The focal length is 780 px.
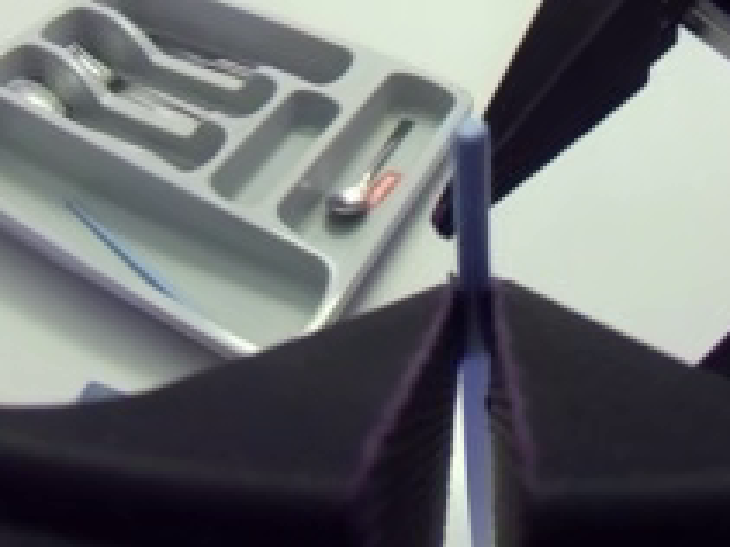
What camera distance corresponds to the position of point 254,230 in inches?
18.96

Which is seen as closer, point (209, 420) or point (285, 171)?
point (209, 420)

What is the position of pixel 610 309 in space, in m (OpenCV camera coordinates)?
(0.154, 0.026, 0.482)

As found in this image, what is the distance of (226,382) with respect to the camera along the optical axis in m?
0.069

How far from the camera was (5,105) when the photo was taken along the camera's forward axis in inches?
21.32

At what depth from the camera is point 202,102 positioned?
61.6cm

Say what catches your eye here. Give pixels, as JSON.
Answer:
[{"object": "blue stick", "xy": [472, 205]}]

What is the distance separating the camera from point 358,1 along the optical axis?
0.733m

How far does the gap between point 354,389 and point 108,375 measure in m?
0.416

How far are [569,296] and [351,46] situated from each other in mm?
265

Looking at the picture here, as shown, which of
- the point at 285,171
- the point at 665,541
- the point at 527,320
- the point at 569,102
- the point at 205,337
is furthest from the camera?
the point at 285,171

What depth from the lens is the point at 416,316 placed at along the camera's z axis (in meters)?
0.097

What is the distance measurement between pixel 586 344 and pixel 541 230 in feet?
1.518

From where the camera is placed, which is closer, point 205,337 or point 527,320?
point 527,320

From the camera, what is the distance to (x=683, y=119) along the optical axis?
61.2 cm

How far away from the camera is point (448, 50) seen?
0.676 meters

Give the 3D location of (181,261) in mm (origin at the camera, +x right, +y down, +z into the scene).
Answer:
(-121, -5, 511)

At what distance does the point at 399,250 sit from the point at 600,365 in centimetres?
45.0
